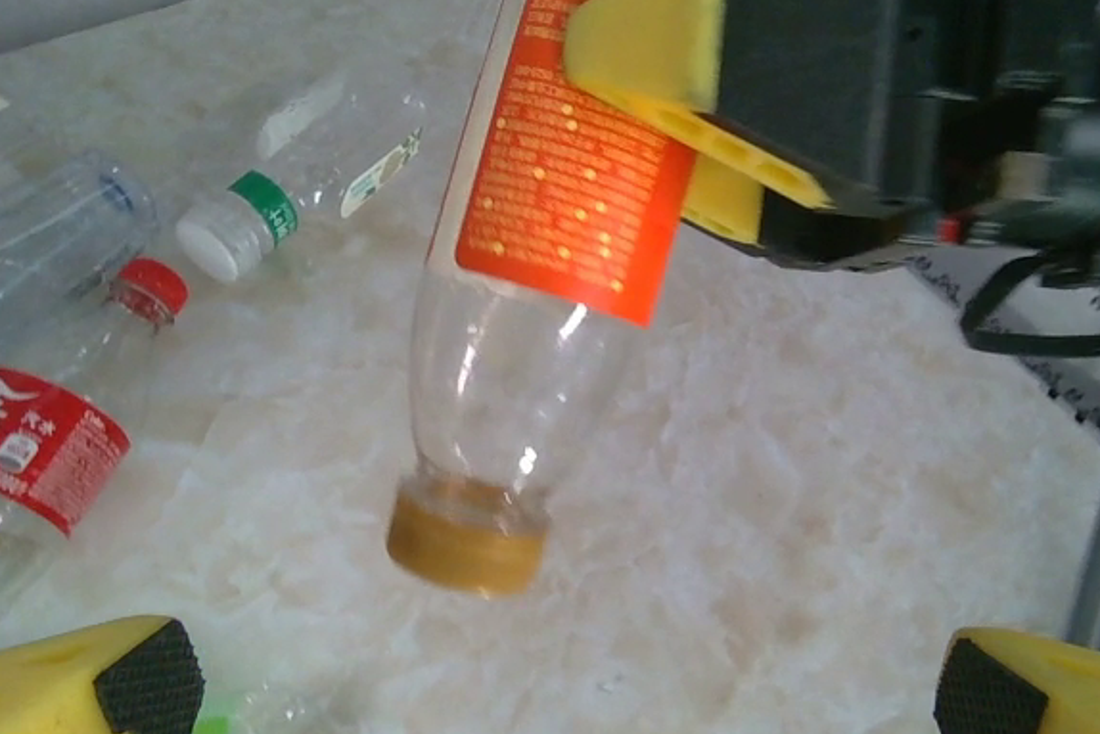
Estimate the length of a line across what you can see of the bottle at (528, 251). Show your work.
True size ≈ 5.4 cm
Endpoints: (438, 225), (659, 289)
Apparent size = √((659 − 438)² + (289 − 225)²) = 230 px
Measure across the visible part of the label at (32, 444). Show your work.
True size ≈ 4.4 cm
Endpoints: (5, 495), (62, 389)
Apparent size = √((62 − 5)² + (495 − 389)²) = 120 px
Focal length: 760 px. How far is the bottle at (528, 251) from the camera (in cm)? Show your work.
Depth = focal length × true size ÷ apparent size = 760 × 5.4 ÷ 230 = 17.8 cm
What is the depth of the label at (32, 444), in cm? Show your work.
Depth = focal length × true size ÷ apparent size = 760 × 4.4 ÷ 120 = 27.9 cm
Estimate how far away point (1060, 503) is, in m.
0.547
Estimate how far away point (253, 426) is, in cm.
37.3
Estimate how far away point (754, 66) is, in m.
0.144
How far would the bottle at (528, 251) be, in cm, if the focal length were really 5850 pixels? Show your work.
Depth = focal length × true size ÷ apparent size = 5850 × 5.4 ÷ 230 = 137.3 cm
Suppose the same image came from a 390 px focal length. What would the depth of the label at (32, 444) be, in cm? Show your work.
Depth = focal length × true size ÷ apparent size = 390 × 4.4 ÷ 120 = 14.3 cm
